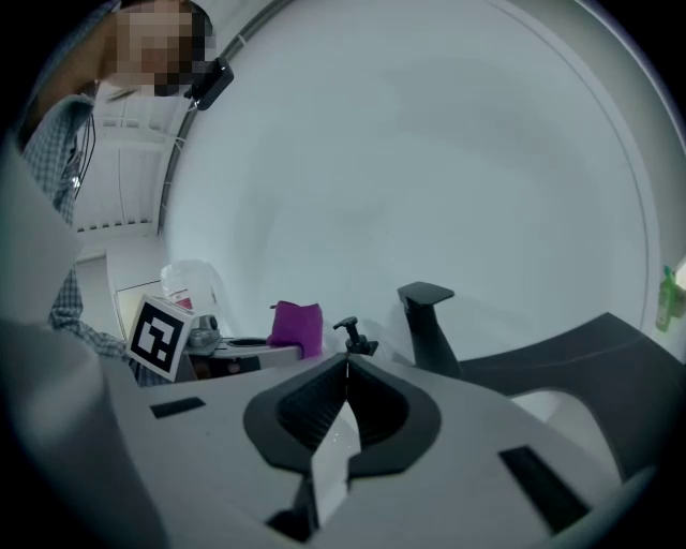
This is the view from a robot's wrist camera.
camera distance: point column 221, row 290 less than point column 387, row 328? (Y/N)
N
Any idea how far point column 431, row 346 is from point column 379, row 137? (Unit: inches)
14.1 inches
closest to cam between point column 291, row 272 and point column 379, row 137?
point column 379, row 137
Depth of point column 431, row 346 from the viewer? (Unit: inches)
6.8 inches
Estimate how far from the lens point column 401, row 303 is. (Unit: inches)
11.6 inches
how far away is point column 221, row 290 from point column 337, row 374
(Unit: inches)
33.6 inches
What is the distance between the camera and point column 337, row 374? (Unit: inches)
3.5 inches
